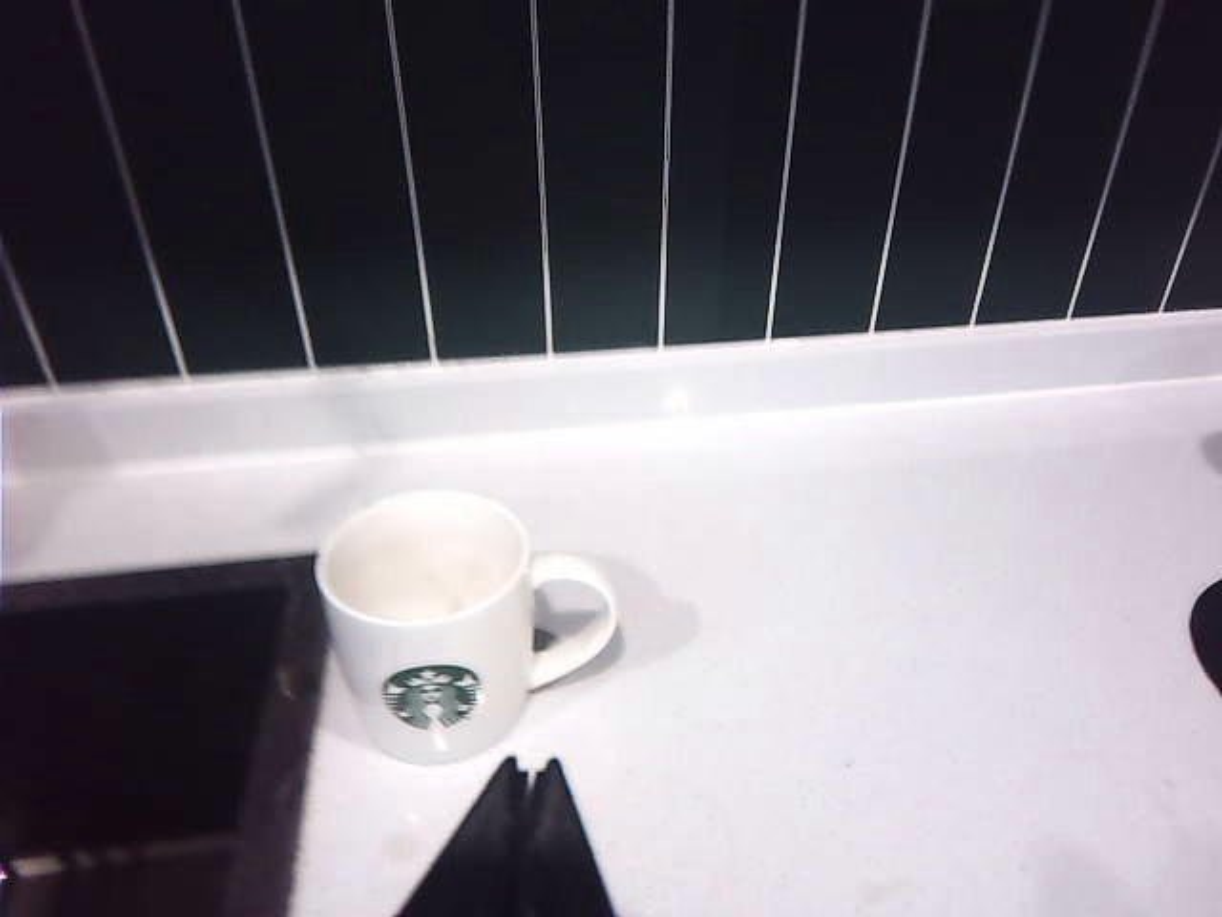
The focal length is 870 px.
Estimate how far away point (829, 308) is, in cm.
61.1
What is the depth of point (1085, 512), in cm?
54.4
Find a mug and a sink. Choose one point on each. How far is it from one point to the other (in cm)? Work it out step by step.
Mug: at (436, 623), depth ≈ 33.1 cm
Sink: at (134, 709), depth ≈ 43.4 cm
Difference across the image ≈ 18.2 cm
Depth difference = 43.4 - 33.1 = 10.3 cm
Distance = √(difference across the image² + depth difference²) = √(18.2² + 10.3²) = 20.9 cm
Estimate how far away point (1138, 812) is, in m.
0.367
